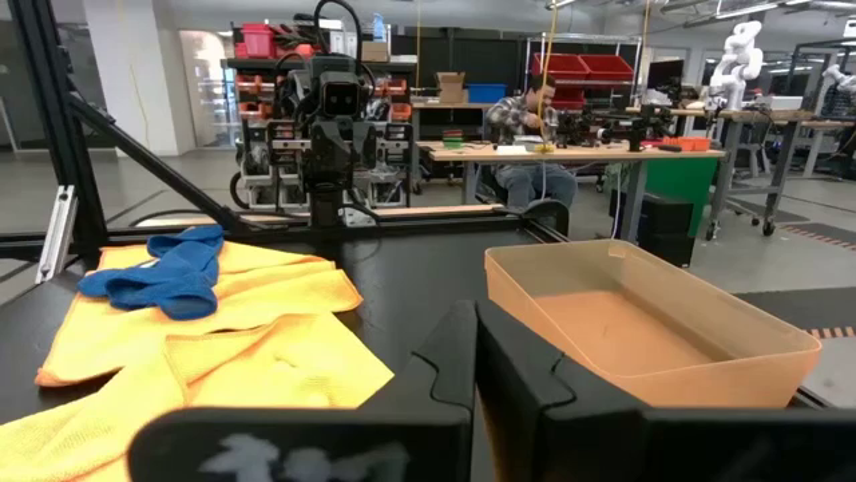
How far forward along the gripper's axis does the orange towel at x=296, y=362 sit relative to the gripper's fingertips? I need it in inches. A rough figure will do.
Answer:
9in.
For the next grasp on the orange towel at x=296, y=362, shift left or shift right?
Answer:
Left.
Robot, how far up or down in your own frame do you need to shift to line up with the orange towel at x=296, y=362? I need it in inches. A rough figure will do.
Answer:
7in down.
